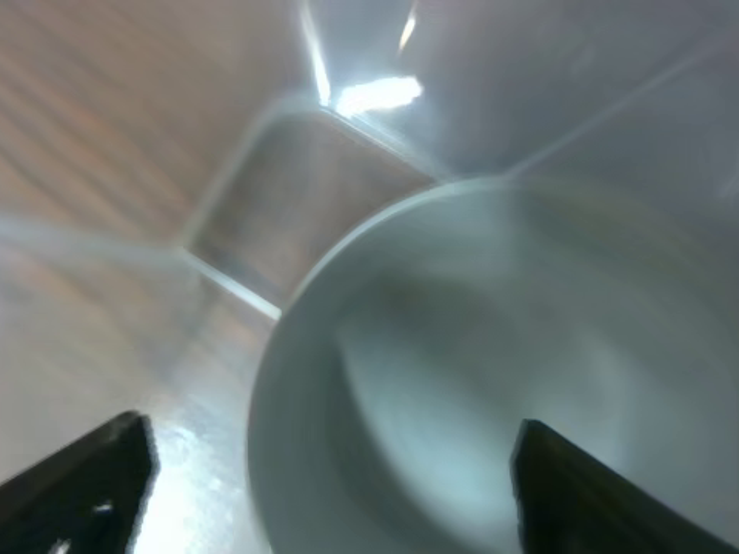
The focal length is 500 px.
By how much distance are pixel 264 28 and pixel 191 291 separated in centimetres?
9.8

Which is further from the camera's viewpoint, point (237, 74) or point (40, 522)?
point (237, 74)

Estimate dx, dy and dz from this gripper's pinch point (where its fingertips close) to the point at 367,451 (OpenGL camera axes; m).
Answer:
(0.007, -0.023, -0.071)

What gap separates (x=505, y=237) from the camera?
0.573ft

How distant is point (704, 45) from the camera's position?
0.19 metres

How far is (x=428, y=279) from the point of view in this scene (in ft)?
0.56

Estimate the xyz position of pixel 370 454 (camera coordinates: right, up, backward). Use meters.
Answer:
(0.000, -0.059, -0.166)

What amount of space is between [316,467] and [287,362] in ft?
0.12

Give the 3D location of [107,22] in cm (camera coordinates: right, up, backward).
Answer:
(-9.5, 9.3, -17.2)

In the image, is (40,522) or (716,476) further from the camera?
(716,476)

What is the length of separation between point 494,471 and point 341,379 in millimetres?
59

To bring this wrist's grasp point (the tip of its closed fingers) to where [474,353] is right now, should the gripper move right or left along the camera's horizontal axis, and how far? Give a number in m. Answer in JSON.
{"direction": "right", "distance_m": 0.043}

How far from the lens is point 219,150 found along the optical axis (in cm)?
17.2

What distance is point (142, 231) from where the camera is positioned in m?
0.17

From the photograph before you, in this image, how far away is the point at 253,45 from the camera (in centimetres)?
17.6

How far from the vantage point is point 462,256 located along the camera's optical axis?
17.3cm

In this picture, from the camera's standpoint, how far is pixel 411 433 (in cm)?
16.8

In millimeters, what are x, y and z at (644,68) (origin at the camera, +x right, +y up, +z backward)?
(99, 76, -188)

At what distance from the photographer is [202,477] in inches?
6.44

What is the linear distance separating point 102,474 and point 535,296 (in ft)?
0.46

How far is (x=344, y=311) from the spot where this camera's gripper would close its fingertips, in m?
0.08

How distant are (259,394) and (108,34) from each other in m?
0.14

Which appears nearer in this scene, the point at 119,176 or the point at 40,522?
the point at 40,522

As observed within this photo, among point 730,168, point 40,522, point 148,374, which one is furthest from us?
point 730,168

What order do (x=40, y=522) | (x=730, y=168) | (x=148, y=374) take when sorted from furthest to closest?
(x=730, y=168), (x=148, y=374), (x=40, y=522)

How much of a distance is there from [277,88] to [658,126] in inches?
5.39

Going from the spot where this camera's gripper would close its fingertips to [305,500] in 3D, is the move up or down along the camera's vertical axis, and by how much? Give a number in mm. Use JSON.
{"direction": "down", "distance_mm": 39}
